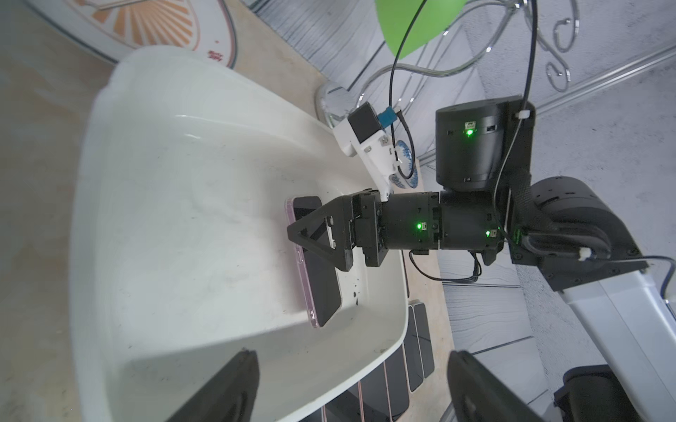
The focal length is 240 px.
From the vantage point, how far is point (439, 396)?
566 millimetres

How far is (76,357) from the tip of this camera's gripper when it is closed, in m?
0.124

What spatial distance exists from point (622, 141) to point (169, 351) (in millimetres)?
1010

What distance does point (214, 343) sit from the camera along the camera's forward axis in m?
0.215

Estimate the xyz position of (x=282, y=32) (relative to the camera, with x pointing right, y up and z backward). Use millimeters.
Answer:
(-109, 305, -405)

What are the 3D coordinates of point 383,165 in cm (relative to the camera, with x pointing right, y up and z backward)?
(3.6, 5.0, -22.4)

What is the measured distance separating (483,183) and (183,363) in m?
0.273

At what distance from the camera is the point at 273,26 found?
390mm

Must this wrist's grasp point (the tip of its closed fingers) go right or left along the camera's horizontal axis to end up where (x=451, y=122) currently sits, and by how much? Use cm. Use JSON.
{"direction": "right", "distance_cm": 7.4}

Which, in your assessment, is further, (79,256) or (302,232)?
(302,232)

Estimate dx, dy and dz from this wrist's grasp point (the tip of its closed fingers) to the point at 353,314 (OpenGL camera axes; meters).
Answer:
(0.012, -0.090, -0.289)

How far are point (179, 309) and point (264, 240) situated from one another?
0.348ft

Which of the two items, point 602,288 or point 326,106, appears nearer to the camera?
point 602,288

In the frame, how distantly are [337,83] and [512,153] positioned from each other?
1.343 ft

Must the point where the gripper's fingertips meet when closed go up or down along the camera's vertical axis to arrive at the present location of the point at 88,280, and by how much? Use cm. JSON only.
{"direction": "up", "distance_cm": 2.4}

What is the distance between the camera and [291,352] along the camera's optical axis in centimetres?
27.3

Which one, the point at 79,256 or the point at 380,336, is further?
the point at 380,336

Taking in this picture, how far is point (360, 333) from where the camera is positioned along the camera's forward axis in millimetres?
355

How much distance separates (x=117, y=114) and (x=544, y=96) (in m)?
0.950

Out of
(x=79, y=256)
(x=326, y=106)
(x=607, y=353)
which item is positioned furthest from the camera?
(x=326, y=106)

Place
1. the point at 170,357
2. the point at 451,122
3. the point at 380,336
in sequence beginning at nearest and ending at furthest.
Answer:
the point at 451,122, the point at 170,357, the point at 380,336

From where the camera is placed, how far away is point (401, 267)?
0.383 m

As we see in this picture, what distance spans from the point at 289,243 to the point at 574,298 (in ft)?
0.944

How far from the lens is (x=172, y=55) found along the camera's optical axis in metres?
0.167

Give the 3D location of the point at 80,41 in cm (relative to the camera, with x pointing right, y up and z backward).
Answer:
(-19.8, 12.7, -17.7)

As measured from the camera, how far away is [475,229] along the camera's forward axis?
197 millimetres

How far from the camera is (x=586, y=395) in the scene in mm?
271
